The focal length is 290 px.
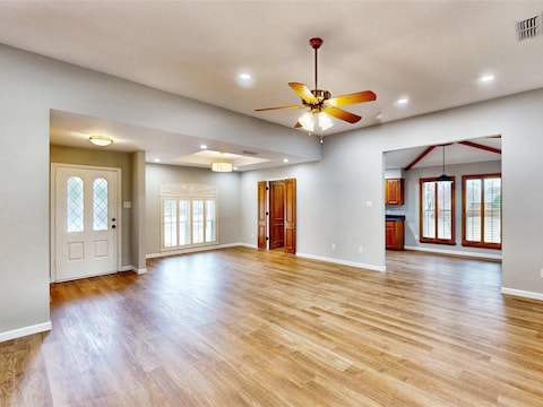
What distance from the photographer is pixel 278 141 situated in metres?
5.93

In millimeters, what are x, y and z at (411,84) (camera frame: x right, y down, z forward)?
(1915, -1621, 3761)

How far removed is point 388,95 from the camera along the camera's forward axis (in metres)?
4.17

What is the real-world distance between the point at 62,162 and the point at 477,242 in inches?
371

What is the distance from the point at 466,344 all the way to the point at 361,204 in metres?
3.70

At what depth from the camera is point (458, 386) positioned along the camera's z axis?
6.82 ft

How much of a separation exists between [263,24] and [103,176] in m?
5.05

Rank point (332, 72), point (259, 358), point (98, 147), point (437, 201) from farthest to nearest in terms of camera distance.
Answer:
point (437, 201), point (98, 147), point (332, 72), point (259, 358)

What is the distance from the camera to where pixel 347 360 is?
2.56 meters

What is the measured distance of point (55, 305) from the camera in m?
4.45

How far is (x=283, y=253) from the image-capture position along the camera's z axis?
811 cm

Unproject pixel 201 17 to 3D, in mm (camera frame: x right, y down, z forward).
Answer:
(-580, -1615, 2633)

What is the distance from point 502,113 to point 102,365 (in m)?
5.86

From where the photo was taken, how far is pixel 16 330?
3.42 meters

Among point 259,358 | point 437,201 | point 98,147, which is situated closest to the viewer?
point 259,358

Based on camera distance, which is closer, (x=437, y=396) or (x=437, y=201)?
(x=437, y=396)

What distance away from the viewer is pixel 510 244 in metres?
3.99

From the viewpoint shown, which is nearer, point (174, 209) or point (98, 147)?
point (98, 147)

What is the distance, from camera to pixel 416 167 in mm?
8261

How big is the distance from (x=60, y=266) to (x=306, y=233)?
16.4 feet

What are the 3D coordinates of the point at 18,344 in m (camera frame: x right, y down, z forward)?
(-2.49, 1.41, 3.26)

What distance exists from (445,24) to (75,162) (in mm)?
6378

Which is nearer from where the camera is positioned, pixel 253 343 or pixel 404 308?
pixel 253 343
